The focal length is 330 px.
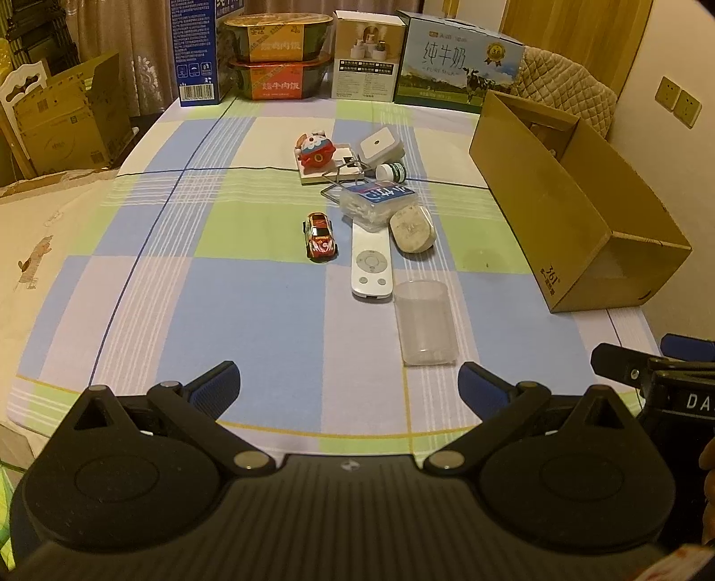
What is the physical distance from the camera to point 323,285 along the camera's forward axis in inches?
12.99

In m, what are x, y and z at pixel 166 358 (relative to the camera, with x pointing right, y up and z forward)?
(-0.163, -0.067, 0.261)

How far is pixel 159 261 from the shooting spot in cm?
32.7

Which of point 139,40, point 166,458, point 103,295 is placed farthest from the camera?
point 139,40

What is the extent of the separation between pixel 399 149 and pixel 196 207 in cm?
28.0

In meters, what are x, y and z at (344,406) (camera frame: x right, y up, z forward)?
(-0.004, -0.099, 0.257)

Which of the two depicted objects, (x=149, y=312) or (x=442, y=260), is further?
(x=442, y=260)

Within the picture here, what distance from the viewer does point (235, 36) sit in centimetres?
45.5

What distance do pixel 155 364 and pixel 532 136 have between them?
18.84 inches

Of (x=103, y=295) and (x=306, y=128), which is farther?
(x=306, y=128)

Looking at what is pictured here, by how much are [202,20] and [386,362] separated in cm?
63.5

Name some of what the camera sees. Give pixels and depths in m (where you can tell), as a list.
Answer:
- white remote (372, 264): 0.333 m
- toy car (320, 235): 0.347 m
- clear cup (425, 322)
- pale puck (412, 230): 0.351 m

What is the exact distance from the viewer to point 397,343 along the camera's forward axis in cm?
29.8

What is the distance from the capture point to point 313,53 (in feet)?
1.723

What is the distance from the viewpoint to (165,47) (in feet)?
3.749

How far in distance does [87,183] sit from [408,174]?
3.380ft

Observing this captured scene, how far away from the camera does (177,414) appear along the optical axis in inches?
2.86

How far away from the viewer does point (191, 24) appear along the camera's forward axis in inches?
16.43
